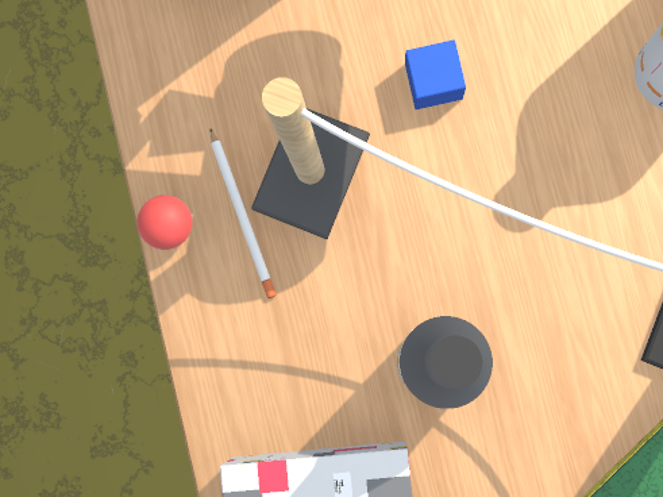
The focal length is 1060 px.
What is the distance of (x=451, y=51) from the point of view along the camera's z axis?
80.9 centimetres

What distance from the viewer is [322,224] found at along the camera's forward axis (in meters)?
0.82

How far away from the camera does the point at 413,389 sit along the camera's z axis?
2.227 feet

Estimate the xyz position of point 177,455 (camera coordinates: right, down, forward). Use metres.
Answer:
(-0.212, 0.285, 1.451)

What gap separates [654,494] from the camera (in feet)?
2.56

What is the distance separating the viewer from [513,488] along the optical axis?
81.0cm

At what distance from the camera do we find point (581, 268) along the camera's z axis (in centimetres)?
82.5

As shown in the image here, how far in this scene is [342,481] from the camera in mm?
747

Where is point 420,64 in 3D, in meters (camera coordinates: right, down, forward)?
(0.068, -0.141, 0.810)

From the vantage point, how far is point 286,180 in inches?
32.65

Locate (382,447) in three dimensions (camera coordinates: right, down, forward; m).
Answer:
(0.038, 0.146, 0.776)

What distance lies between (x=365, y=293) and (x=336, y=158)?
0.356ft

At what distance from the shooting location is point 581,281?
82.4 centimetres
